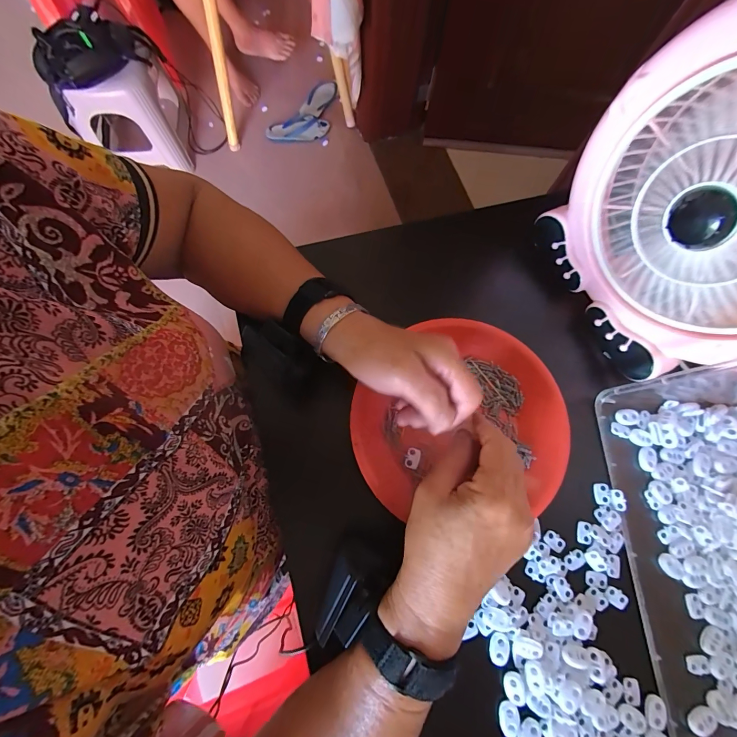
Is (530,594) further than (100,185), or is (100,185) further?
(530,594)

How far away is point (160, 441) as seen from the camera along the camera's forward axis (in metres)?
0.22

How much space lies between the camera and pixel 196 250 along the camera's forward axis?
1.090ft

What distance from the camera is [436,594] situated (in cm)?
21.8

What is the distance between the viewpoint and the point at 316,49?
1.50 m

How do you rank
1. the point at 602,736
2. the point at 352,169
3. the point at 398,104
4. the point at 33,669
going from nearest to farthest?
the point at 33,669 → the point at 602,736 → the point at 398,104 → the point at 352,169

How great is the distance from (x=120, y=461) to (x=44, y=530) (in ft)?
0.15

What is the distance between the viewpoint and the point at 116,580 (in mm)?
193

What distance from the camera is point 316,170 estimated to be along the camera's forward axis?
1407 mm

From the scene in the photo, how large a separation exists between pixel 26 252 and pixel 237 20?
1550 mm

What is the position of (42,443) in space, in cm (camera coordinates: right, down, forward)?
(-16.8, 3.9, 18.1)

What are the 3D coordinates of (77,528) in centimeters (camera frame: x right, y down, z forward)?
(-15.5, 8.5, 18.7)

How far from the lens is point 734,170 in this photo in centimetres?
23.2

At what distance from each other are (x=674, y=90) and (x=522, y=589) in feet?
1.33

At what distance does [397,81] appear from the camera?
45.63 inches

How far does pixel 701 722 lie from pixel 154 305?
545mm

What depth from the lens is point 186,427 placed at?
0.25 meters

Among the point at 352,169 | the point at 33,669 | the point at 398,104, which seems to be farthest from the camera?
the point at 352,169

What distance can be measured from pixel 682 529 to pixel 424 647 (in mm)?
270

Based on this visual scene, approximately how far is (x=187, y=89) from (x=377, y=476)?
1591mm

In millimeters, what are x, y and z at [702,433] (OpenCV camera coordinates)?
(325, 63, 341)

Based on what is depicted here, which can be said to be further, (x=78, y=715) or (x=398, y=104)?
(x=398, y=104)

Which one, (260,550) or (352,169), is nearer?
(260,550)
